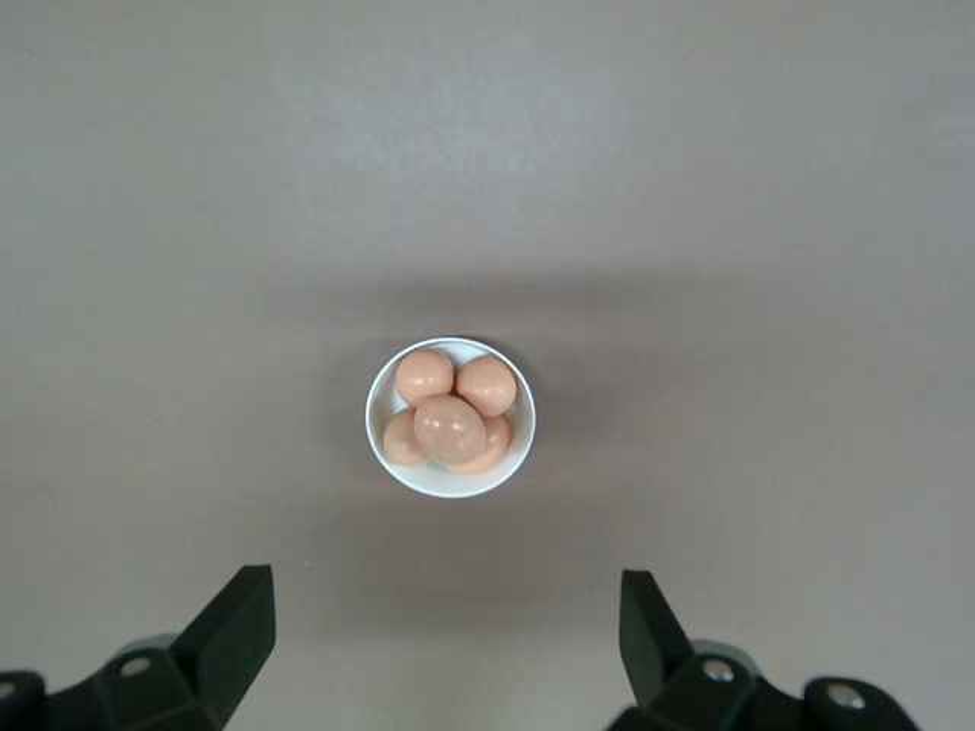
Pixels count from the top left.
[request] What's the sideways correction so the jaws line up with the egg seen at 451,434? Use a full sentence.
[reply] The off-center distance of the egg seen at 451,434 from the gripper centerline is 0.5 in to the left.
[request] what sideways move puts the gripper in line with the bowl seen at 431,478? Use a full sentence.
[reply] The lateral shift required before the jaws line up with the bowl is 1.2 in to the left.
[request] Along the gripper's forward direction, how far do the fingertips have left to the egg seen at 451,434? Use a full sentence.
[reply] Along the tool axis, the egg seen at 451,434 sits beyond the tool tip by 9.0 in.
